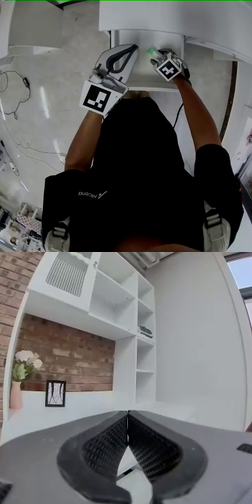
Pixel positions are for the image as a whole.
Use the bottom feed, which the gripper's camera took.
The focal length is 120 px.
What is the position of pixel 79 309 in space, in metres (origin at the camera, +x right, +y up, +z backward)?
(-0.243, 0.338, -0.527)

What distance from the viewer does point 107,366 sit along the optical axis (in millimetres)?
1104

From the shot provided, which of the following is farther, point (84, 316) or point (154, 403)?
point (154, 403)

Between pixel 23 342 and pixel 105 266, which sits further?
pixel 105 266

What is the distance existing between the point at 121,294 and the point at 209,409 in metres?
1.317

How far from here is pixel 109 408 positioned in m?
1.008

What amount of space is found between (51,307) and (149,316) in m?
0.940

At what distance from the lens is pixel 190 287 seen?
3.514 ft

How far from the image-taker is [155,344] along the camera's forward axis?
1113mm

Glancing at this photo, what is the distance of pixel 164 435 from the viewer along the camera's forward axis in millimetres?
71

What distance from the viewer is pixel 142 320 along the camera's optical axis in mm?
1167

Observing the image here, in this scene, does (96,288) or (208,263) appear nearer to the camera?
(96,288)

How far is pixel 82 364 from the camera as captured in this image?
0.921 meters

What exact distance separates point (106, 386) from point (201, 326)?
3.720 feet

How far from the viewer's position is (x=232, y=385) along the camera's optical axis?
91.4 centimetres

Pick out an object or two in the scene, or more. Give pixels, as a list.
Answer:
- vase (16, 397)

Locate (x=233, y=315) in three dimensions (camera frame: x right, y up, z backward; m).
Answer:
(1.064, 0.552, -0.842)

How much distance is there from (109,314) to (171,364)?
839 millimetres
